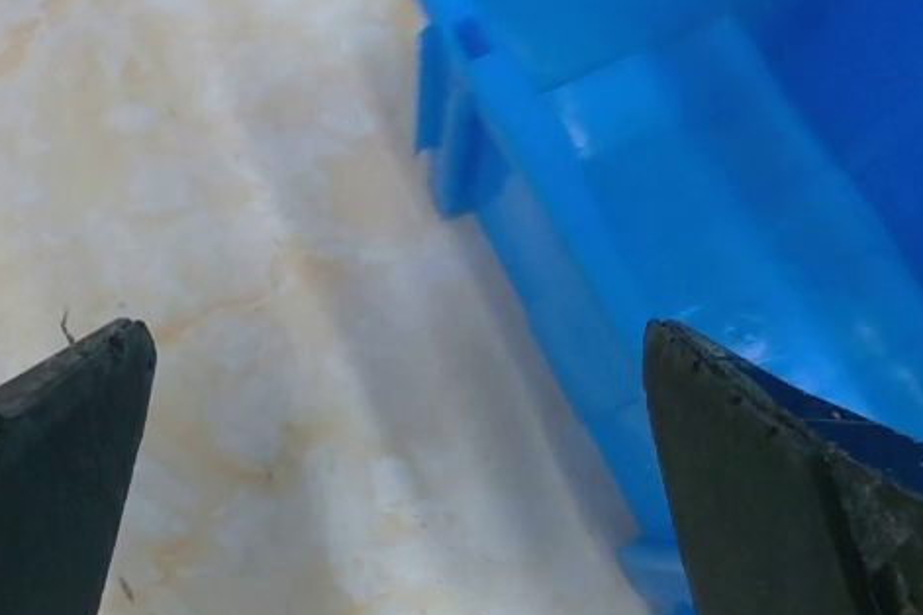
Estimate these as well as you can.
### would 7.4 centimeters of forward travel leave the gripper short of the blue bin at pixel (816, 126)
Yes

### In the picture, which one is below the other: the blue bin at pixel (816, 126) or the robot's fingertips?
The robot's fingertips

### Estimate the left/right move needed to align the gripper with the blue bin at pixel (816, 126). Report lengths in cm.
Right 15.3 centimeters

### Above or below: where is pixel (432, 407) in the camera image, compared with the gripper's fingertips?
Below

